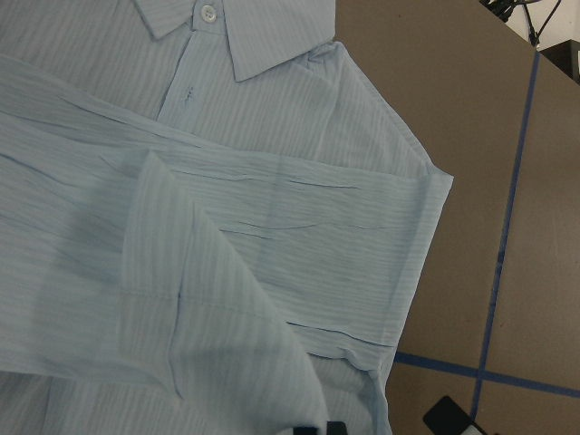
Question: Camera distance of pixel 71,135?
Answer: 272 millimetres.

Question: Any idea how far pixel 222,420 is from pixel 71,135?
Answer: 199 millimetres.

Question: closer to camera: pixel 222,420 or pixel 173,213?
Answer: Pixel 222,420.

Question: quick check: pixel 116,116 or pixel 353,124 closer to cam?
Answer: Pixel 116,116.

